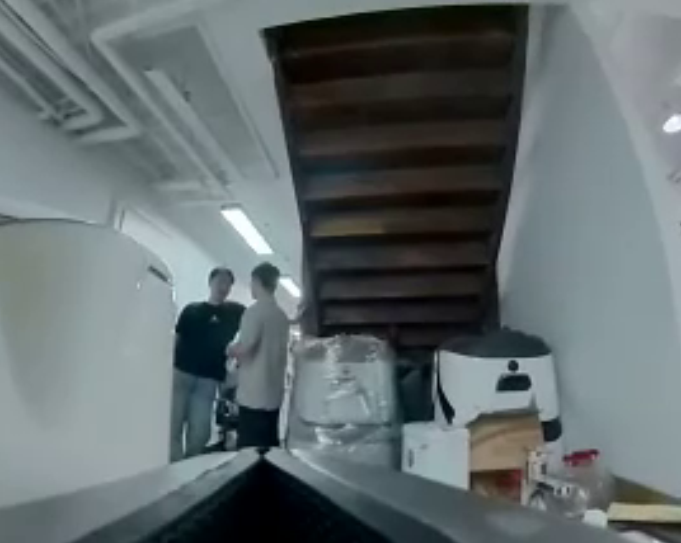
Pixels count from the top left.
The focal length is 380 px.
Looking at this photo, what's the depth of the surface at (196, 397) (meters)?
2.67 meters.
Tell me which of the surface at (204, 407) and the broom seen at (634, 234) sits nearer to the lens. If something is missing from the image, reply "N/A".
N/A
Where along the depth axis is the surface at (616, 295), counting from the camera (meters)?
1.39 meters.
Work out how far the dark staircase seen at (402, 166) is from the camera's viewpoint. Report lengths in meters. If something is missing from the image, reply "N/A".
2.31 meters.
